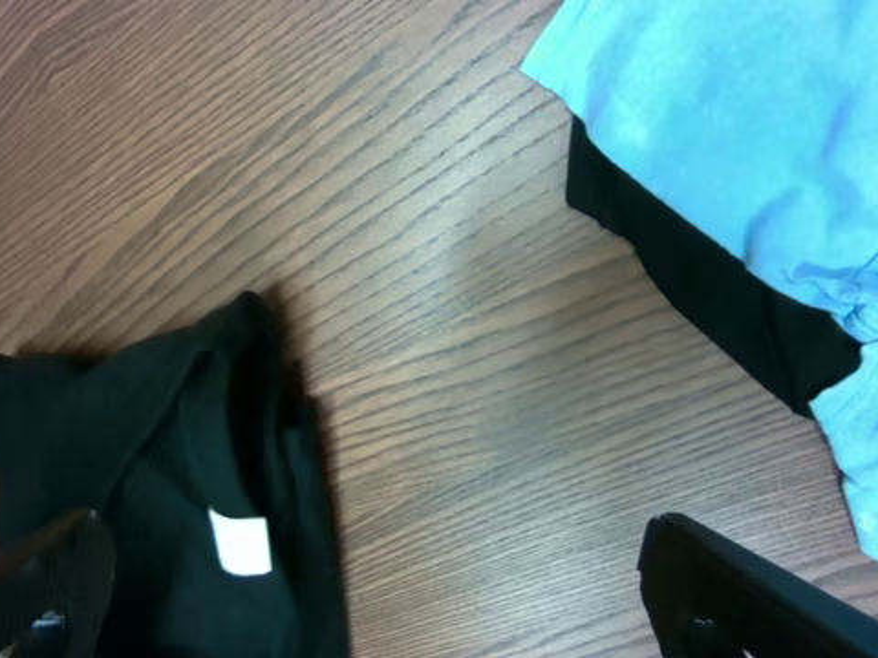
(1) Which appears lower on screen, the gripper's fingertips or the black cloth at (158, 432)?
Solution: the gripper's fingertips
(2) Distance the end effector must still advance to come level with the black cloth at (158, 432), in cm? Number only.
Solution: 17.9
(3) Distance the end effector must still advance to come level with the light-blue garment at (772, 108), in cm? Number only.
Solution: 14.3
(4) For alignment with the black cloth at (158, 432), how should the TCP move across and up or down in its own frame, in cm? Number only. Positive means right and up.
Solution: -11.1, -10.3
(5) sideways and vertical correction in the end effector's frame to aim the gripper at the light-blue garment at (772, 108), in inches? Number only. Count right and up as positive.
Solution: 5.3, 2.2
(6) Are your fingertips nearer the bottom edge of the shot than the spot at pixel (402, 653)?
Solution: no
